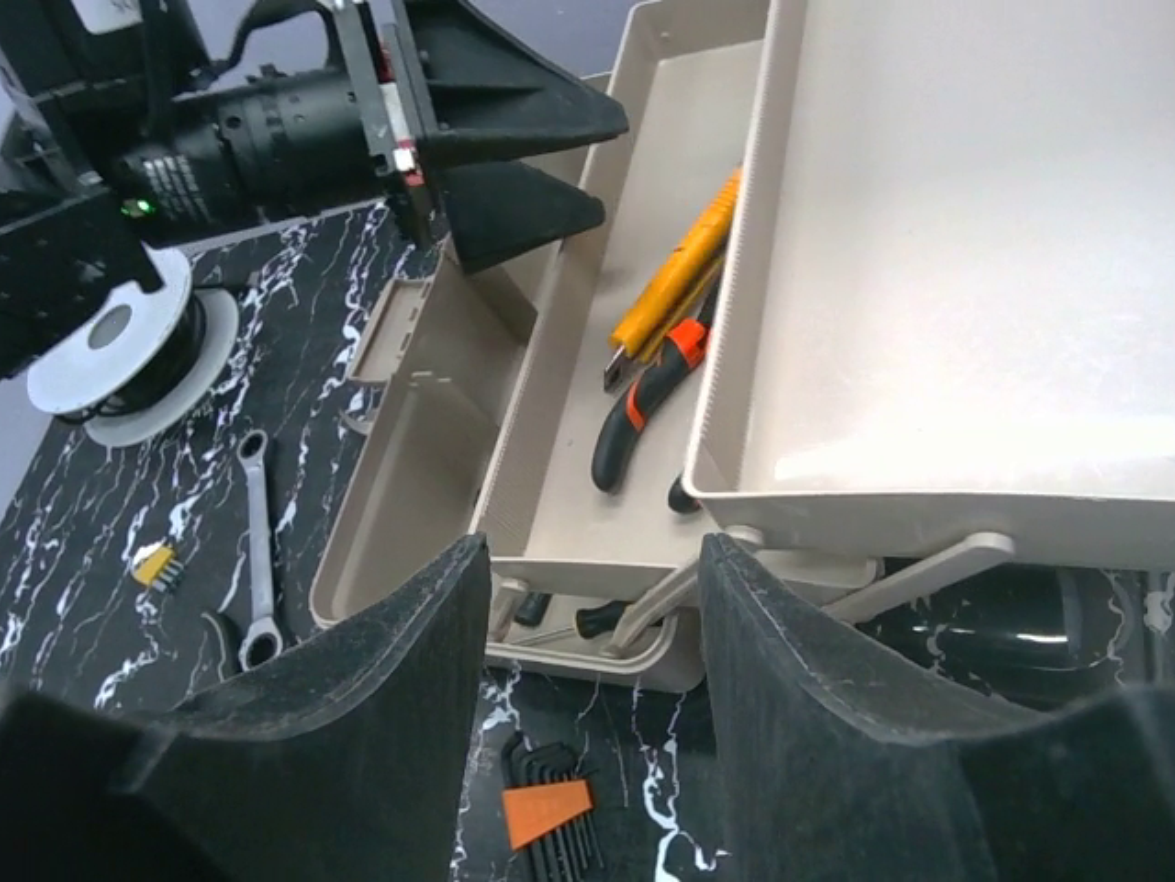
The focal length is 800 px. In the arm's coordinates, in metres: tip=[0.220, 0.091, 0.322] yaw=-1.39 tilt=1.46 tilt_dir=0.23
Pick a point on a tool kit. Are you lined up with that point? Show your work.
Tool kit: at (1036, 372)
Spot straight below the gripper: (726, 702)
Error right in the picture: about 0.112 m
Error up in the picture: about 0.092 m
Picture right, in the arm's axes = (cos(yaw), sin(yaw)) = (cos(-1.39), sin(-1.39)) = (0.180, -0.984)
Picture up, in the arm's axes = (-sin(yaw), cos(yaw)) = (0.984, 0.180)
Move = error right * picture right + error up * picture up = 0.112 * (0.180, -0.984) + 0.092 * (0.984, 0.180) = (0.111, -0.094) m
New position = tip + move = (0.220, 0.091) + (0.111, -0.094) = (0.331, -0.003) m
Distance to move = sqrt(0.111^2 + (-0.094)^2) = 0.145 m
Lined up (within 0.02 m)? 0.145 >= 0.02, so no
